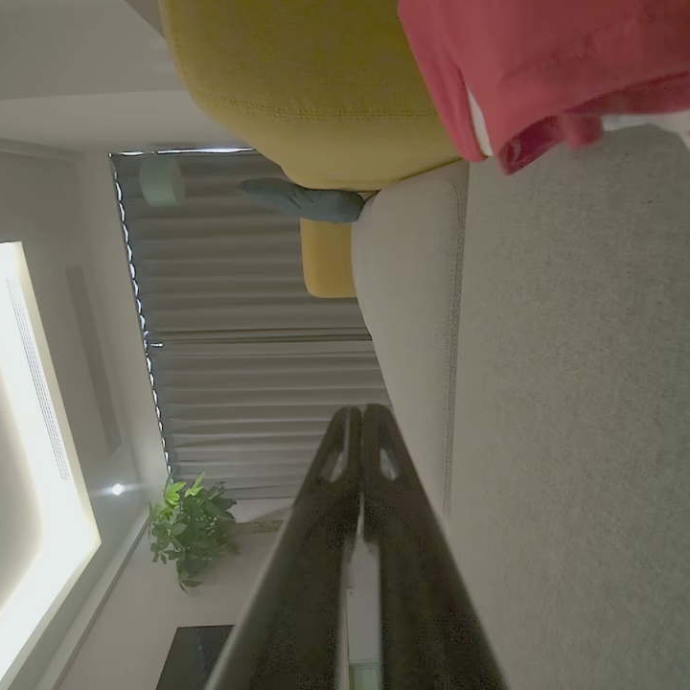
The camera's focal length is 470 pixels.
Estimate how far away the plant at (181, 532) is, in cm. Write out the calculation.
Physical size ≈ 71.7 cm
Edges: (153, 556), (224, 497)
Apparent size = √((224 - 153)² + (556 - 497)²) = 92 px
Distance = focal length · physical size / apparent size = 470 · 71.7 / 92 = 366.3 cm
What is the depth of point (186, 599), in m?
3.34
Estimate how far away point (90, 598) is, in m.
3.35
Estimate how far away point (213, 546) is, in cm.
365.5
